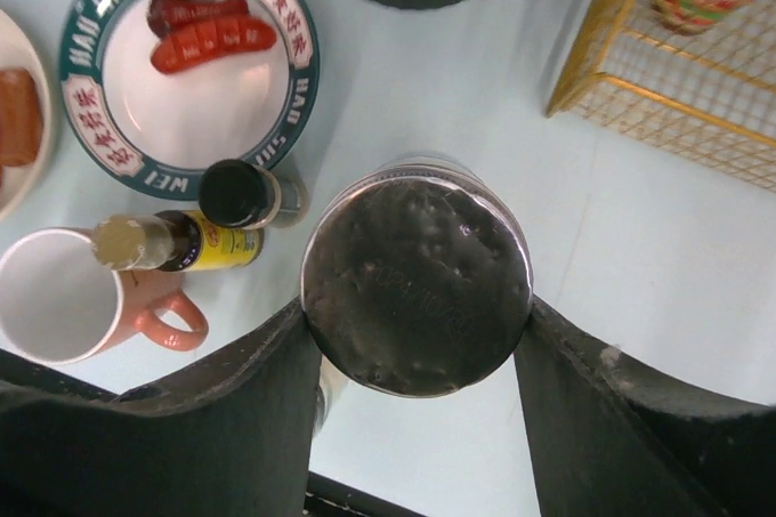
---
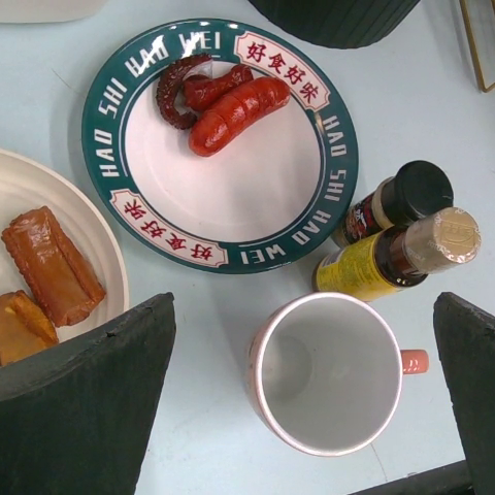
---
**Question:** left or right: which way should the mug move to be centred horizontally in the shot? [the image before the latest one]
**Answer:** right

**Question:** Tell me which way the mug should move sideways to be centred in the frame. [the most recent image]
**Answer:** left

